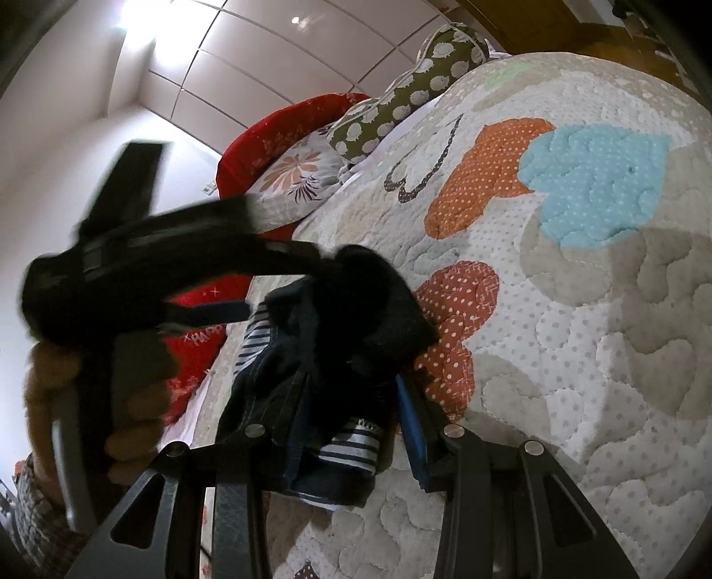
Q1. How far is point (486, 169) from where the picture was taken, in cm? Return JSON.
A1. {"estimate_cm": 14.9}

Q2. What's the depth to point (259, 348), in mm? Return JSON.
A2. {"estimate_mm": 191}

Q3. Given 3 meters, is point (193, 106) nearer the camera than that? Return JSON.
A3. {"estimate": true}

